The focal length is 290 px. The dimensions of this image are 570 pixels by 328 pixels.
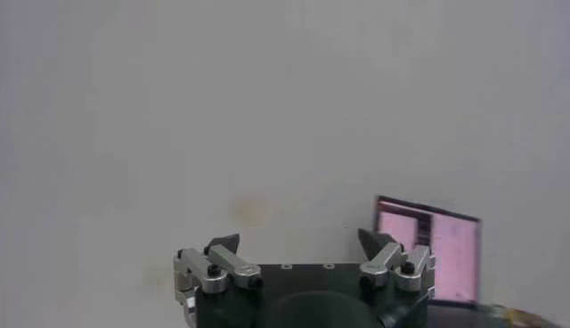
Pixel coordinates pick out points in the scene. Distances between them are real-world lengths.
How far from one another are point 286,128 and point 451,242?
0.551 meters

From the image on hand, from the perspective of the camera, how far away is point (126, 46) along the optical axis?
650 mm

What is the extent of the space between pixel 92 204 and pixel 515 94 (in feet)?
4.326

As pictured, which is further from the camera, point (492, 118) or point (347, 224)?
point (492, 118)

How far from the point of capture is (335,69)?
810 millimetres

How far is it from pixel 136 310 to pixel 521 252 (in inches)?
46.35

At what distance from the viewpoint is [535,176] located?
1.027 meters

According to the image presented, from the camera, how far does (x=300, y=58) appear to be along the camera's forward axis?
0.780 m

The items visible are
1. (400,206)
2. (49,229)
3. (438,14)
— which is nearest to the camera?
(49,229)

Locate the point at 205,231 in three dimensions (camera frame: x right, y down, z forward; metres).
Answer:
(-0.190, 0.143, 0.680)

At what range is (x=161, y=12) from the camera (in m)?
0.679

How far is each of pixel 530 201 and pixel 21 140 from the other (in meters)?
1.456

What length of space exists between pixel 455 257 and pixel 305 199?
0.450 meters

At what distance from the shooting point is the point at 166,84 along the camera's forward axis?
26.48 inches

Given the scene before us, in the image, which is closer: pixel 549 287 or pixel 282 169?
pixel 282 169

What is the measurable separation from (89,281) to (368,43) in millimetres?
909

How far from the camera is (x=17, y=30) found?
59.0 centimetres

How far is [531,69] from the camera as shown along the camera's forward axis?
1.042 metres

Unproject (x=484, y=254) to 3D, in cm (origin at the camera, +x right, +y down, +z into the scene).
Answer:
(63.8, 27.4, 93.8)

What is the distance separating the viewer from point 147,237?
25.19 inches

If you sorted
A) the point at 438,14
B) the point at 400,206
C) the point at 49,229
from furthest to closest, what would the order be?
the point at 438,14 > the point at 400,206 > the point at 49,229

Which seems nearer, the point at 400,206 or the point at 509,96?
the point at 400,206

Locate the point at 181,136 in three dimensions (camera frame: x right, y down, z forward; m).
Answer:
(-0.245, -0.075, 0.677)
